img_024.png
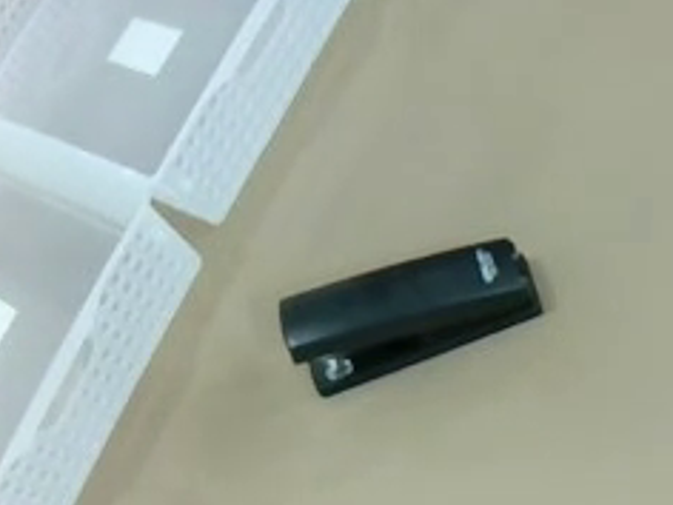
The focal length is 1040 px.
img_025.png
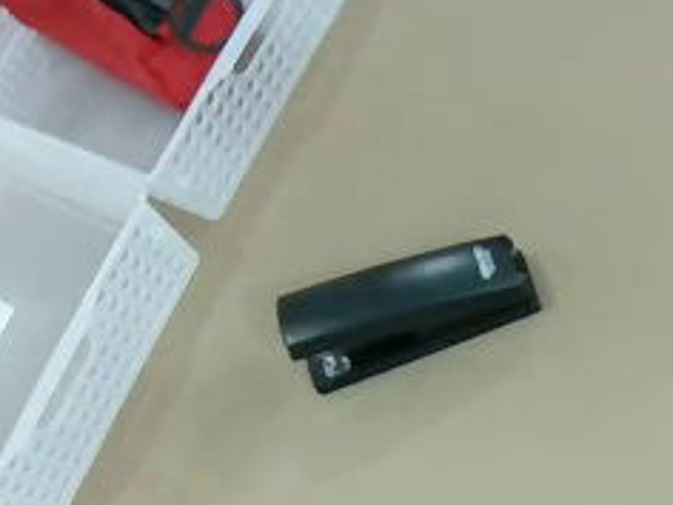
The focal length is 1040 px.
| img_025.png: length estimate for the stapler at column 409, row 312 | 11.5 centimetres |
